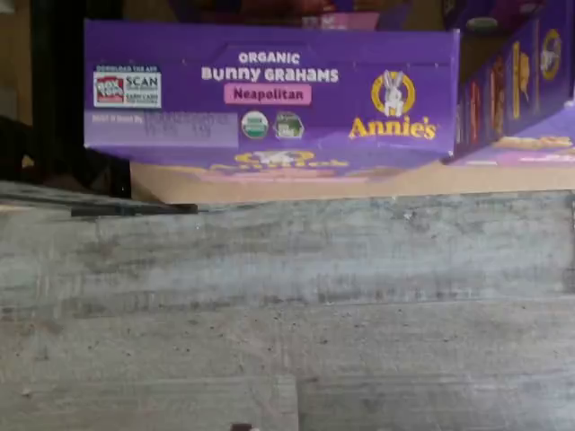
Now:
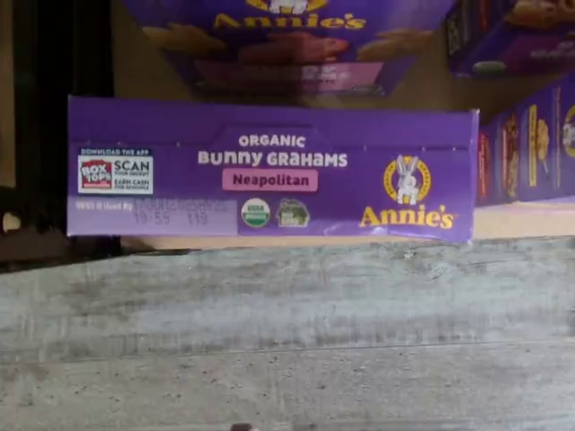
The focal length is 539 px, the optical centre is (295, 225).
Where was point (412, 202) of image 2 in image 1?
[398, 114]
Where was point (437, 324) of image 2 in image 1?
[436, 281]
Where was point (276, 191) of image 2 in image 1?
[273, 105]
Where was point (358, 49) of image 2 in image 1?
[355, 0]
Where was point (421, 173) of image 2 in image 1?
[406, 87]
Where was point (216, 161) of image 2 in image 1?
[218, 76]
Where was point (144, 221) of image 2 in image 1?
[153, 133]
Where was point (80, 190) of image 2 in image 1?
[95, 104]
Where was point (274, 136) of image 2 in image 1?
[271, 53]
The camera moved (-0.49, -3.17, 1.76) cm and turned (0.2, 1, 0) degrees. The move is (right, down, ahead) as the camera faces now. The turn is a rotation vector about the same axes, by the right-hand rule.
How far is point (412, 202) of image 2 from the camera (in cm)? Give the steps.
In image 1: (398, 114)
Lens distortion: small
With the camera's turn undone = (398, 114) rotated by (-0.2, -1, 0) degrees = (388, 116)
Parallax in y = 116 − 202 = -86 px
Pixels from centre = 116 − 225 = -109 px
Depth = (focal length × move down − pixels from centre × move ahead) ÷ parallax = (539 × (-3.17) − (-109) × 1.76) ÷ (-86) = (-1708.63 − (-191.84)) ÷ (-86) = -1516.79 ÷ (-86) = 17.6 cm
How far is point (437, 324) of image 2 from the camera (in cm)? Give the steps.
In image 1: (436, 281)
Lens distortion: small
With the camera's turn undone = (436, 281) rotated by (-0.2, -1, 0) degrees = (426, 283)
Parallax in y = 283 − 324 = -41 px
Pixels from centre = 283 − 225 = 58 px
Depth = (focal length × move down − pixels from centre × move ahead) ÷ parallax = (539 × (-3.17) − 58 × 1.76) ÷ (-41) = (-1708.63 − 102.08) ÷ (-41) = -1810.71 ÷ (-41) = 44.2 cm
